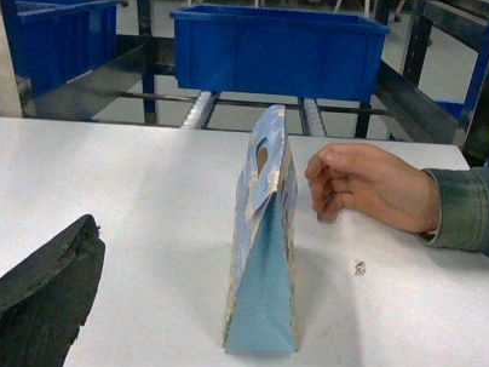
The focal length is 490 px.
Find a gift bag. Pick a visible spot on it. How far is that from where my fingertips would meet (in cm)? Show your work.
Where the fingertips would meet: at (303, 232), depth ≈ 10.1 cm
Gift bag: at (262, 293), depth ≈ 33.3 cm
Ahead = object depth − fingertip depth = 33.3 − 10.1 = 23.2 cm
Right of the fingertips ≈ -0.8 cm
Down from the fingertips ≈ 9.5 cm
Total distance = √(ahead² + right² + down²) = √(23.2² + (-0.8)² + 9.5²) = 25.1 cm
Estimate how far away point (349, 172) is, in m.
0.49
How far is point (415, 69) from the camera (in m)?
1.28
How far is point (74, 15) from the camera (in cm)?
103.6
